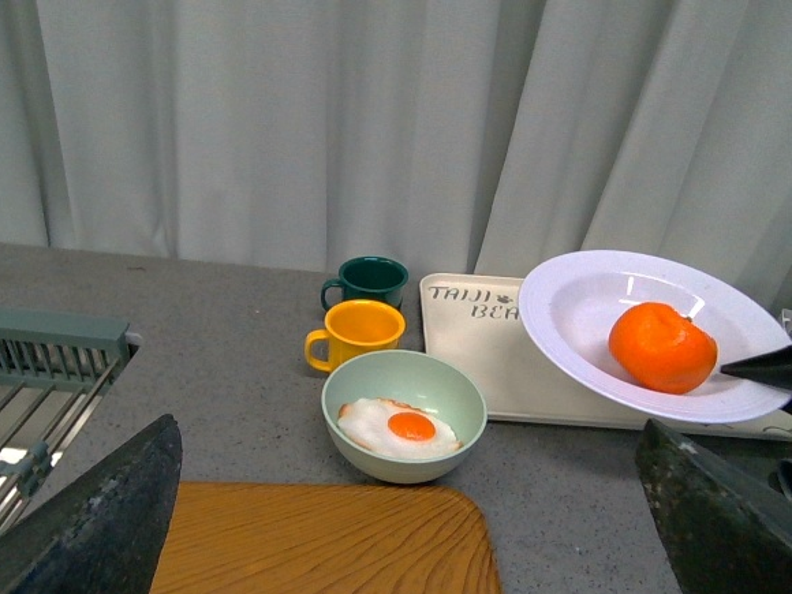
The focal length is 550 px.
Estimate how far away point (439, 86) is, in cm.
58.4
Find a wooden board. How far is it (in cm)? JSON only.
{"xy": [295, 570], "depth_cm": 35.7}
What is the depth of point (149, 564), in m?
0.09
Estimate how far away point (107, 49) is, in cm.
59.5
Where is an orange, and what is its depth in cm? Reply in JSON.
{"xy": [657, 344], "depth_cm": 44.3}
